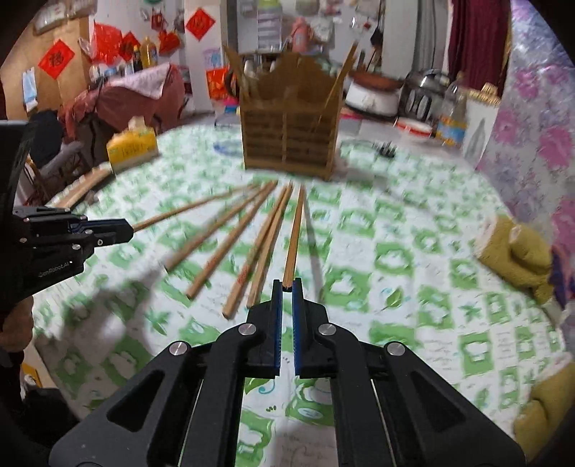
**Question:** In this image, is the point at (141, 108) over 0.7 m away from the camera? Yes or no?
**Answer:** Yes

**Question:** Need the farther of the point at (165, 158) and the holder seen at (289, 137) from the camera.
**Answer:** The point at (165, 158) is the farther one.

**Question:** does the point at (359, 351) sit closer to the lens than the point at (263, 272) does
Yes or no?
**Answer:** Yes

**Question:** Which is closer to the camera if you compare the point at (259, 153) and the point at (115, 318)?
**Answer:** The point at (115, 318), by the look of it.

